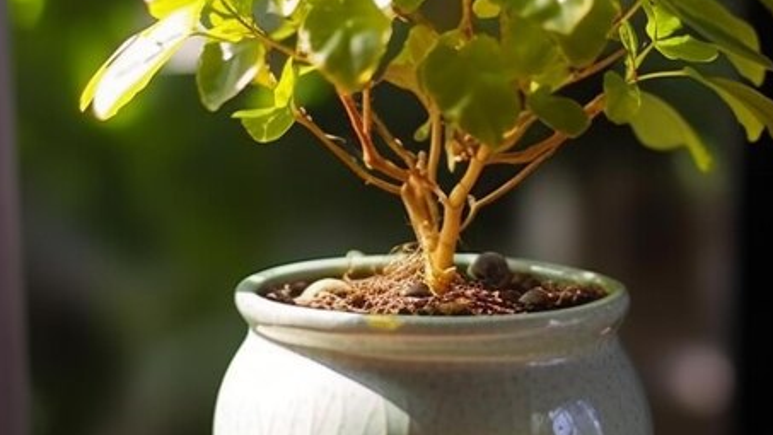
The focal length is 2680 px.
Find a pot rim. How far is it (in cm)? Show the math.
Position in the image: (424, 326)
Endpoints: (239, 309), (625, 313)
Size in pixels = sqrt((625 - 239)^2 + (313 - 309)^2) = 386 px
Real size: about 13.9 cm
Distance from the camera = focal length * real size / size in pixels = 2680 * 13.9 / 386 = 96.5 cm
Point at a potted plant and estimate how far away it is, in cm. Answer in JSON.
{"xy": [492, 82], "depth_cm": 92.6}
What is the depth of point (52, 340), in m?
1.394
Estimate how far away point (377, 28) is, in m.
0.915
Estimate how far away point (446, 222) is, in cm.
101.8
